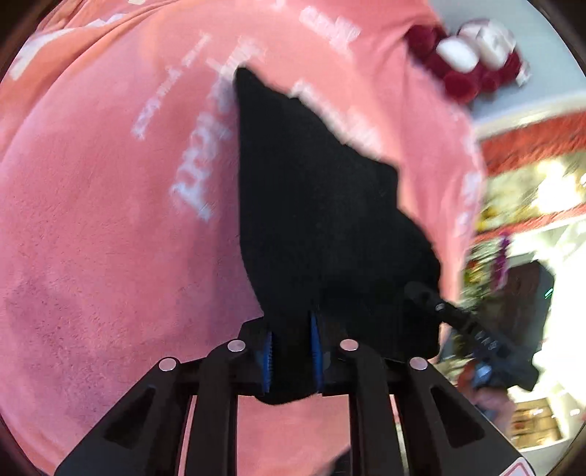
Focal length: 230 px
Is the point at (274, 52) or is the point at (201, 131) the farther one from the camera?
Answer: The point at (274, 52)
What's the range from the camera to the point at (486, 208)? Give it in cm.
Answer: 112.1 cm
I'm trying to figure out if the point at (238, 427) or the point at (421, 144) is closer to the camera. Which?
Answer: The point at (238, 427)
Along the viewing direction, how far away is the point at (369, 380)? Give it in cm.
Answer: 6.3 cm
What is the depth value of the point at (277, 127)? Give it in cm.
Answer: 15.9 cm
